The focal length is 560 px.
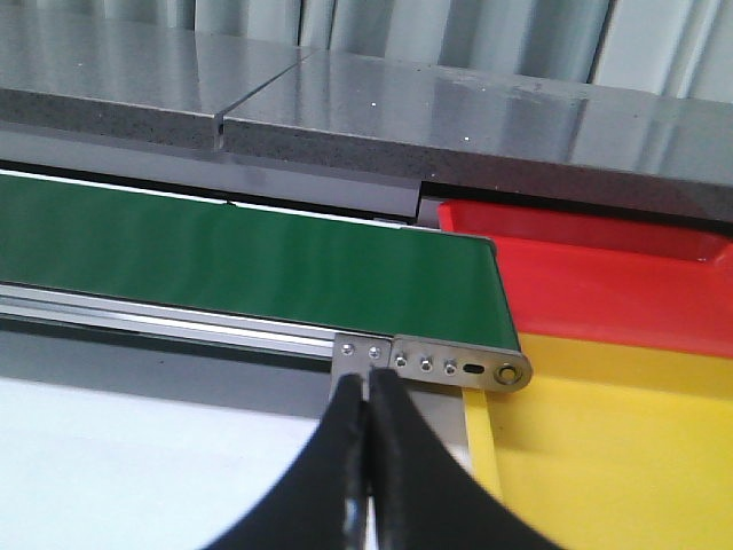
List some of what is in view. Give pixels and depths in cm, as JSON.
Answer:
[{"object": "red tray", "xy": [596, 288], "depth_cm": 55.6}, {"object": "yellow tray", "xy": [619, 448], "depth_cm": 35.8}]

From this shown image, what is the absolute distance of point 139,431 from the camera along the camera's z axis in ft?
1.093

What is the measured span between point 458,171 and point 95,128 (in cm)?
39.3

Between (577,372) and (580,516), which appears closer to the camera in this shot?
(580,516)

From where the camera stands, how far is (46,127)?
0.621m

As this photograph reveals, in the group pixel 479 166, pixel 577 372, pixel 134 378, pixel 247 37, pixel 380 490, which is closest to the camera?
pixel 380 490

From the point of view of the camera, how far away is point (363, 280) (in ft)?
1.237

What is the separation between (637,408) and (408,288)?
0.182 metres

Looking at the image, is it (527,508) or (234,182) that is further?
(234,182)

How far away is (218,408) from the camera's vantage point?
0.356 metres

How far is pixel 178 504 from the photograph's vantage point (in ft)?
0.963

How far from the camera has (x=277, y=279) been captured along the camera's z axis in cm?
36.6

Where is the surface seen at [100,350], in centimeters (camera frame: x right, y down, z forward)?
(-18.2, 6.1, 39.5)

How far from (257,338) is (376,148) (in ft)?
1.074

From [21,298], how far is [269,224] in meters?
0.173

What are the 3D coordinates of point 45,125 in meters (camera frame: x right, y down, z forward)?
(-0.342, -0.147, 0.614)

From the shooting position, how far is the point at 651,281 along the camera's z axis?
58.1cm

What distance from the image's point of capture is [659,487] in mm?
333
